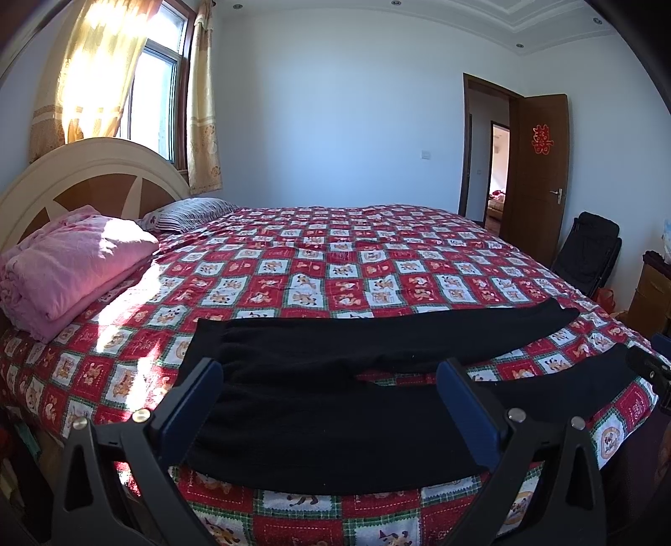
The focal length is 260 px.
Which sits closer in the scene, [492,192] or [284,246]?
[284,246]

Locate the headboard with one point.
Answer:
[84,177]

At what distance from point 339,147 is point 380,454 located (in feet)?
8.084

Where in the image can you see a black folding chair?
[587, 252]

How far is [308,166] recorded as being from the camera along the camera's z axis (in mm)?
2265

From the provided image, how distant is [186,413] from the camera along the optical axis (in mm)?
75

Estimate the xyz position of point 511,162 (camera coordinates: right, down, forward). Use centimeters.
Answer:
(225.8, -151.2, 227.1)

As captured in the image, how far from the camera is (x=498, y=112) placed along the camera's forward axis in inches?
119.90

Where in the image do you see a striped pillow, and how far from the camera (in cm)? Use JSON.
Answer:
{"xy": [189, 212], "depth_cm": 116.9}

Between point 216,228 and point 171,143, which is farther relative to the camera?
point 171,143

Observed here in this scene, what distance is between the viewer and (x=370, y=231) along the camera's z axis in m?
1.060

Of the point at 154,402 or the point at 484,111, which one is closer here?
the point at 154,402

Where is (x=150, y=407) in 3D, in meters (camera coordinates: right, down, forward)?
(-0.251, 0.171, 0.270)

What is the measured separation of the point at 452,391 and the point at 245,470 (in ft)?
0.798

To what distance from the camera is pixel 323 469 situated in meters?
0.223

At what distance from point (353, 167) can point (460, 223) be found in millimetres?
1414

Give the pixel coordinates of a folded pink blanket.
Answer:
(71, 273)

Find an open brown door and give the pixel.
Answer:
(537, 168)

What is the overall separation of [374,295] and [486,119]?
15.662 feet

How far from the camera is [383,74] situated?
5.974ft

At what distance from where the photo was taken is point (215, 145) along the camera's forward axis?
1633 mm

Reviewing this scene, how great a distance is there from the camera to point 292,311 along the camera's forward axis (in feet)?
1.637
